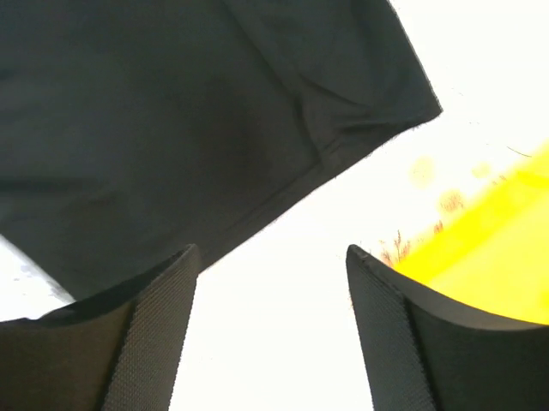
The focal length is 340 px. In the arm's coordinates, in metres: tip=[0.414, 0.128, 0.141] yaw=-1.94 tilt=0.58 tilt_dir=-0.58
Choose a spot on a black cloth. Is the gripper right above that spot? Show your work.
Black cloth: at (166, 124)
Where the gripper would land: (251, 182)
Error right in the image ≈ -0.064 m
Error up in the image ≈ 0.047 m
Image right, in the arm's axes = (cos(yaw), sin(yaw)) = (cos(-1.94), sin(-1.94)) = (-0.361, -0.933)
Image up, in the arm's axes = (-sin(yaw), cos(yaw)) = (0.933, -0.361)
Move = error right × image right + error up × image up = -0.064 × (-0.361, -0.933) + 0.047 × (0.933, -0.361) = (0.067, 0.043) m
Target = tip + move = (0.414, 0.128) + (0.067, 0.043) = (0.481, 0.171) m
Length of the move = √(0.067² + 0.043²) = 0.080 m
Lined up (within 0.02 m)? 0.080 ≥ 0.02, so no
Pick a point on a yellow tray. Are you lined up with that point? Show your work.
Yellow tray: at (486, 273)
Where the gripper would land: (251, 182)
Error right in the image ≈ 0.228 m
Error up in the image ≈ -0.095 m
Image right, in the arm's axes = (cos(yaw), sin(yaw)) = (cos(-1.94), sin(-1.94)) = (-0.361, -0.933)
Image up, in the arm's axes = (-sin(yaw), cos(yaw)) = (0.933, -0.361)
Move = error right × image right + error up × image up = 0.228 × (-0.361, -0.933) + (-0.095) × (0.933, -0.361) = (-0.171, -0.178) m
Target = tip + move = (0.414, 0.128) + (-0.171, -0.178) = (0.243, -0.050) m
Length of the move = √((-0.171)² + (-0.178)²) = 0.247 m
Lined up (within 0.02 m)? 0.247 ≥ 0.02, so no
